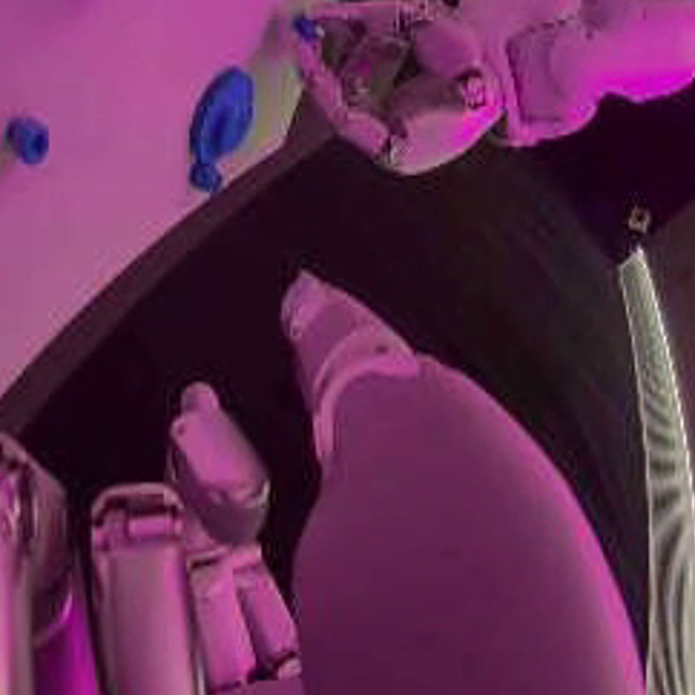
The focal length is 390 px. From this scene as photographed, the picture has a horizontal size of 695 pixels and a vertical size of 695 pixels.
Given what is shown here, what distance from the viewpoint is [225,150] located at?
279 mm

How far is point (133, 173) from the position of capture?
215 millimetres

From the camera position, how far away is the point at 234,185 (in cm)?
39.7

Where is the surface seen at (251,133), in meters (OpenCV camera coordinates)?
(-0.087, -0.165, 0.346)

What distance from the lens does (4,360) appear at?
17.3cm

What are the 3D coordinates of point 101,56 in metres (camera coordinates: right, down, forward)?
(-0.105, -0.111, 0.139)

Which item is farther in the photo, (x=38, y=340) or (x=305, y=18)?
(x=305, y=18)

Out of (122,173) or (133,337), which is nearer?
(122,173)

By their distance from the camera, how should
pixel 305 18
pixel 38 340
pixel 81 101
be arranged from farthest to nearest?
pixel 305 18 → pixel 38 340 → pixel 81 101

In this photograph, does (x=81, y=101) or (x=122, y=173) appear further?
(x=122, y=173)

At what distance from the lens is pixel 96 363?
0.936 feet

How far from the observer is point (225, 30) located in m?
0.21

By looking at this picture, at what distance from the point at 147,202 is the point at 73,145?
9.7 centimetres

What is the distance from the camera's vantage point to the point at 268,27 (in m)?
0.26

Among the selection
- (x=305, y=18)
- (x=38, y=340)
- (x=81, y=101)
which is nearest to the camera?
(x=81, y=101)

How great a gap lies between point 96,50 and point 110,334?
0.22 m

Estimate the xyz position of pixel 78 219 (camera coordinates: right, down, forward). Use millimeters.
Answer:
(-149, -66, 187)

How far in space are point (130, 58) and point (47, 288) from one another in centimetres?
11.4

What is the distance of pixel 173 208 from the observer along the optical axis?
29.1 cm

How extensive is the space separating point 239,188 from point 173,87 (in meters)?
0.21

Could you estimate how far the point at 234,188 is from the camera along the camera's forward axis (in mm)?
402

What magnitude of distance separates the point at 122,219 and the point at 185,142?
0.06m

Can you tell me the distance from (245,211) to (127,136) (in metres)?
0.26
